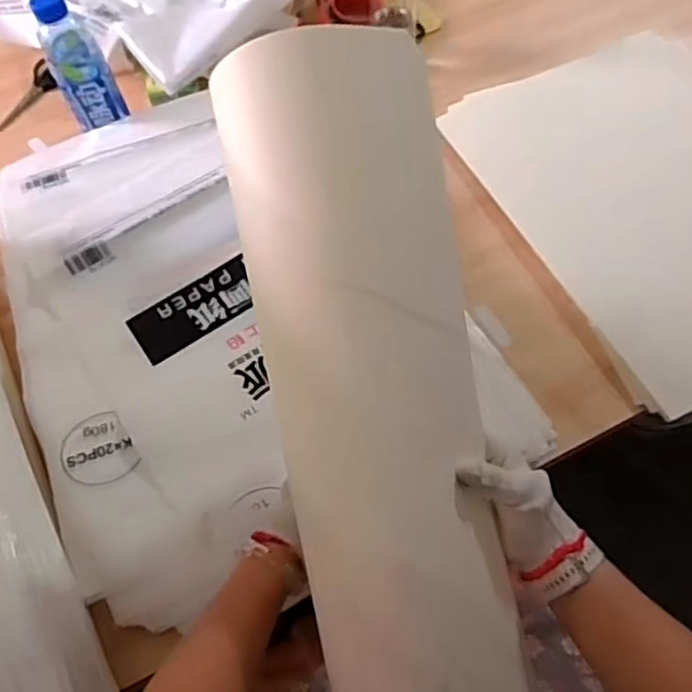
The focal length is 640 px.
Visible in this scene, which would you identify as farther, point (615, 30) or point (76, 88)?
point (615, 30)

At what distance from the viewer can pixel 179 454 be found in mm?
635

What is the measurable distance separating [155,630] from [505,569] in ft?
1.116

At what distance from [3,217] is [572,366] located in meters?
0.709

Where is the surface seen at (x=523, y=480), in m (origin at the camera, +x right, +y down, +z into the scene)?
(0.137, 0.105, 0.485)

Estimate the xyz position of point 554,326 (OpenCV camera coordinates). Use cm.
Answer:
(24.7, -2.2, 75.3)

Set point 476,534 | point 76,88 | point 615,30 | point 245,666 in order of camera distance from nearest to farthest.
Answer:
point 245,666
point 476,534
point 76,88
point 615,30

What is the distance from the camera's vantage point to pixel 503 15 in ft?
3.350

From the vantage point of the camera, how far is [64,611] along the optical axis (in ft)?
1.734

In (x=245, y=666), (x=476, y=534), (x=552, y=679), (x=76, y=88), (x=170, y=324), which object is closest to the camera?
(x=245, y=666)

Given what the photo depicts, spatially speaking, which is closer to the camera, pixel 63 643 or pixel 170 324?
pixel 63 643

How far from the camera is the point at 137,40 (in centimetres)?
92.0

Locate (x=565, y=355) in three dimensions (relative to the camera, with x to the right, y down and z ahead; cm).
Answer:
(25.8, 1.2, 74.5)

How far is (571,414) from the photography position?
2.467 ft

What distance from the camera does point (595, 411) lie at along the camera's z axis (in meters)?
0.728

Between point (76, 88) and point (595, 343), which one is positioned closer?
point (595, 343)

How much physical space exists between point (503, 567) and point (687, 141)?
2.169 ft

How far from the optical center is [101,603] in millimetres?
606

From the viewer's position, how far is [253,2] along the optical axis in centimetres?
92.9

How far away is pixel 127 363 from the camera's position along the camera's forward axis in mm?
691

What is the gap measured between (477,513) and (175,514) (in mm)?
298

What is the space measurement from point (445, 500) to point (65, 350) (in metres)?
0.461

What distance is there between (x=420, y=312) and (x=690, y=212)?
60.2cm
